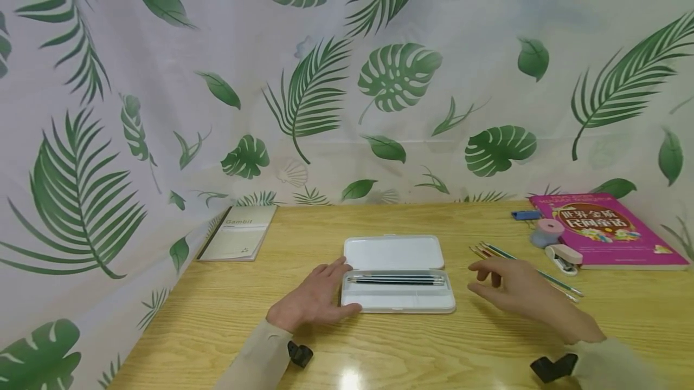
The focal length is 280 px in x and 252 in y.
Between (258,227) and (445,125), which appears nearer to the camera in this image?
(445,125)

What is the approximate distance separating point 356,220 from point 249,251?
0.893 ft

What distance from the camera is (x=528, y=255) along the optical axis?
0.571 m

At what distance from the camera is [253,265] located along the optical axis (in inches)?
24.83

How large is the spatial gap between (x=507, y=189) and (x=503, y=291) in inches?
14.47

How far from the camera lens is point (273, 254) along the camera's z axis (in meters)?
0.649

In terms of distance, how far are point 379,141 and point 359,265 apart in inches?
11.57

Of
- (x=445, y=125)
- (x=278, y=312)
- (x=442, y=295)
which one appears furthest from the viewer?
(x=445, y=125)

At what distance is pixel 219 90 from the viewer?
0.522 m

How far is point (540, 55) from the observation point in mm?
468

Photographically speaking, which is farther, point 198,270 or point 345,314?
point 198,270

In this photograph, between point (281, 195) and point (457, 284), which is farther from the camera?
point (281, 195)

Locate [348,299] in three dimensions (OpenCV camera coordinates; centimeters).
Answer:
(2.0, 21.6, 52.1)

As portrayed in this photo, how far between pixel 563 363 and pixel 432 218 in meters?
0.388

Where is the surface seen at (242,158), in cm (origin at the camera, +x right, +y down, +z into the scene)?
(-23.6, -9.9, 69.3)

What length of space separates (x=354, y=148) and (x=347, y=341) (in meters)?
0.423

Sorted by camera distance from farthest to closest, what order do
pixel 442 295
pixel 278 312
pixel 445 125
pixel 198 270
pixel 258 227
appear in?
pixel 258 227, pixel 198 270, pixel 445 125, pixel 442 295, pixel 278 312

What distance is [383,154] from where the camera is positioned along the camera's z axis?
2.079 feet

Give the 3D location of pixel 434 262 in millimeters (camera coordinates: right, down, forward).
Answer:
(191, 150, 556)

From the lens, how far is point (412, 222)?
0.692 metres

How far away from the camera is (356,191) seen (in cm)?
73.2

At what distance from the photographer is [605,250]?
552mm

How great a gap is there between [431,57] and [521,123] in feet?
0.799
